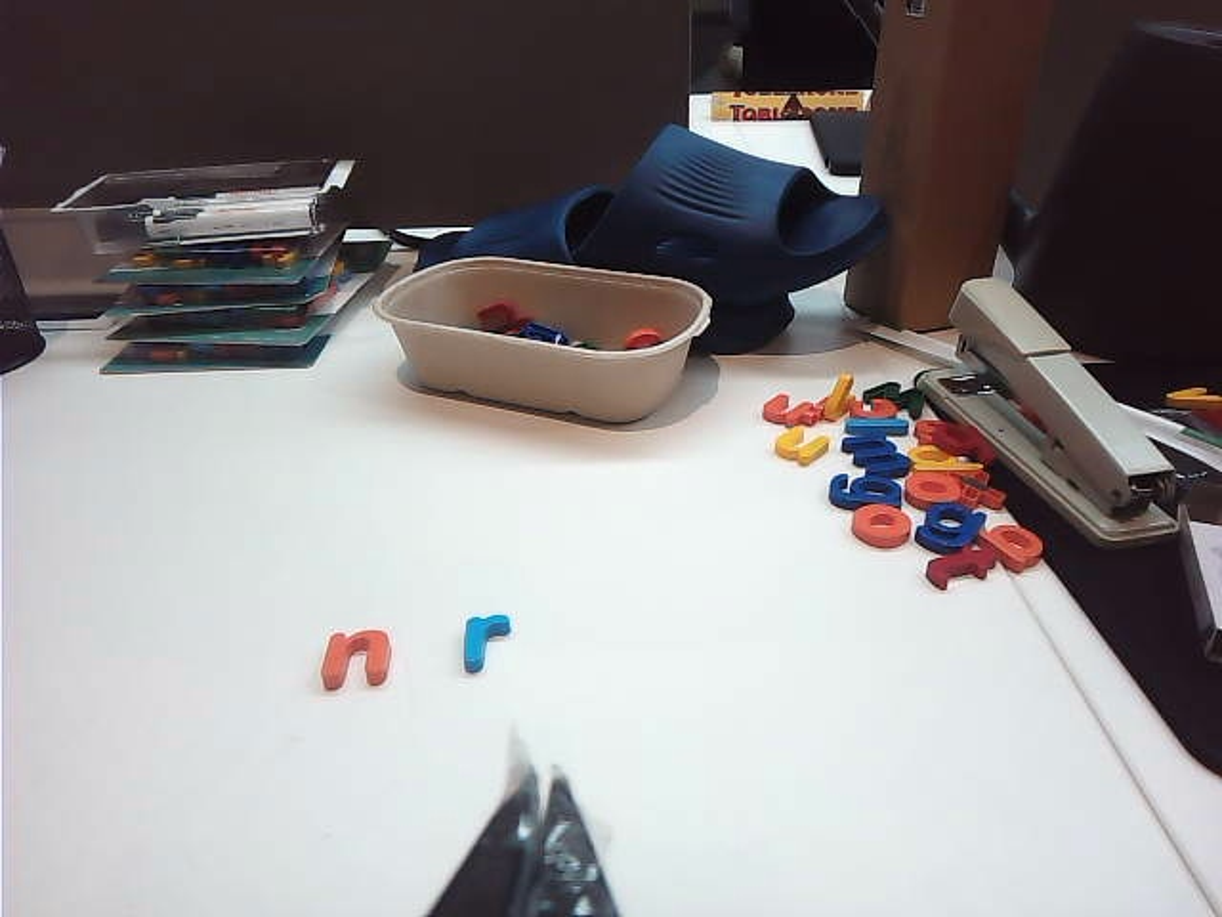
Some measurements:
What length does the stapler at pixel 1020,386 have? About 5.7 in, I think.
